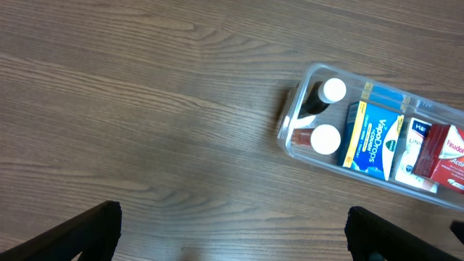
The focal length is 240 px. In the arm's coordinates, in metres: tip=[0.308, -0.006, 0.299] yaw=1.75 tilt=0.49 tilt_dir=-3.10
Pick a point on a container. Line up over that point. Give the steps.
Container: at (367, 90)
Spot straight below the gripper: (217, 156)
Gap right in the image ≈ 0.223 m
Gap up in the image ≈ 0.105 m
Image right, in the arm's axes = (cos(yaw), sin(yaw)) = (cos(1.75), sin(1.75)) = (-0.178, 0.984)
Image up, in the arm's axes = (-sin(yaw), cos(yaw)) = (-0.984, -0.178)
Move = gap right · image right + gap up · image up = 0.223 · (-0.178, 0.984) + 0.105 · (-0.984, -0.178) = (-0.143, 0.201) m
Target = tip + move = (0.308, -0.006) + (-0.143, 0.201) = (0.165, 0.195) m
Distance to move = √((-0.143)² + 0.201²) = 0.247 m
Already lined up (within 0.02 m)? 0.247 ≥ 0.02, so no
